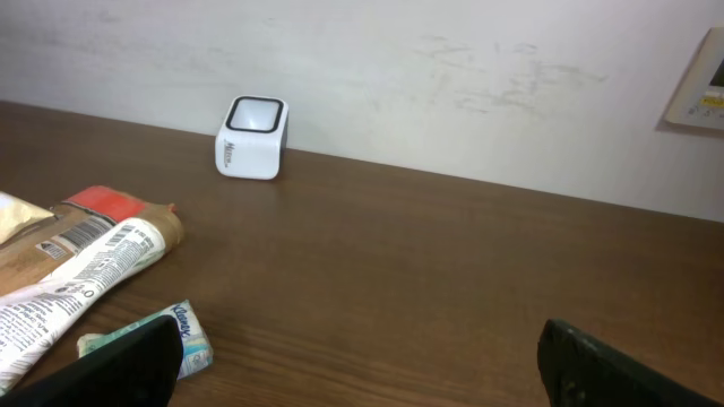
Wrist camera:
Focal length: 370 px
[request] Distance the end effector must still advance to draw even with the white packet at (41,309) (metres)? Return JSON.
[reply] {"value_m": 0.126}
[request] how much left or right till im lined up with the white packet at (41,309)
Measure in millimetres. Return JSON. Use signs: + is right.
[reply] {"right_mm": -222}
